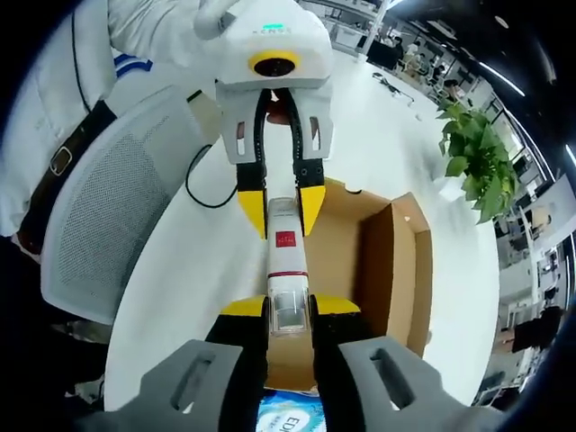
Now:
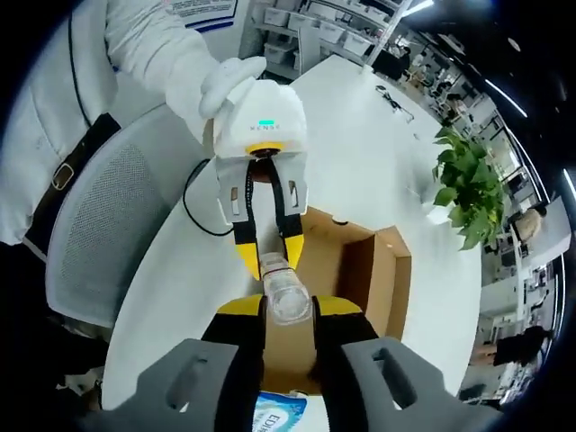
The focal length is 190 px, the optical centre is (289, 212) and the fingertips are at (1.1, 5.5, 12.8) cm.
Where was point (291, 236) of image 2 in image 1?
[309, 186]
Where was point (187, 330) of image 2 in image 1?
[191, 326]
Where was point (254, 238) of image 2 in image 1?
[261, 185]
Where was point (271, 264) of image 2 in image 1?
[281, 222]
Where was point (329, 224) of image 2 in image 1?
[342, 194]
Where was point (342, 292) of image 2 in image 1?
[360, 275]
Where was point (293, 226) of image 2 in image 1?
[313, 173]
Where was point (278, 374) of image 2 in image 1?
[295, 372]
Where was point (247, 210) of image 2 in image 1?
[255, 149]
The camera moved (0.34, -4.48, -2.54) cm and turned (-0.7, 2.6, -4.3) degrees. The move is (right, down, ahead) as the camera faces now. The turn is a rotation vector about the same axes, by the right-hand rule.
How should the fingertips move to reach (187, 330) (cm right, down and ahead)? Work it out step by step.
Same point in image 1: (191, 326)
Lens distortion: too large to triangulate
Depth ≈ 24.5 cm
Right of the camera ≈ -17.4 cm
Down from the camera ≈ 20.3 cm
Offset = (right, down, depth) - fingertips = (-17.4, 20.3, 24.5) - (1.1, 5.5, 12.8) = (-18.5, 14.8, 11.7) cm
Between the fingers? no
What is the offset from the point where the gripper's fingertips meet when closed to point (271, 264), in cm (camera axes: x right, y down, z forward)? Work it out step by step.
Same point in image 1: (281, 222)
Lens distortion: small
Corrected for the turn = (281, 222) rotated by (0.7, -2.6, 4.3) degrees = (272, 219)
Parallax in y = 219 - 264 = -45 px
Pixels from centre = 219 - 212 = 7 px
Depth = (focal length × move down - pixels from centre × move ahead) / parallax = (190 × (-4.48) - 7 × (-2.54)) / (-45) = (-851.2 - (-17.78)) / (-45) = -833.42 / (-45) = 18.5 cm
Right of the camera = (x - centre x) × depth / focal length = (271 - 289) × 18.5 / 190 = -1.8 cm
Down from the camera = (y - centre y) × depth / focal length = (264 - 212) × 18.5 / 190 = 5.1 cm
Offset = (right, down, depth) - fingertips = (-1.8, 5.1, 18.5) - (1.1, 5.5, 12.8) = (-2.9, -0.4, 5.7) cm
Between the fingers? no
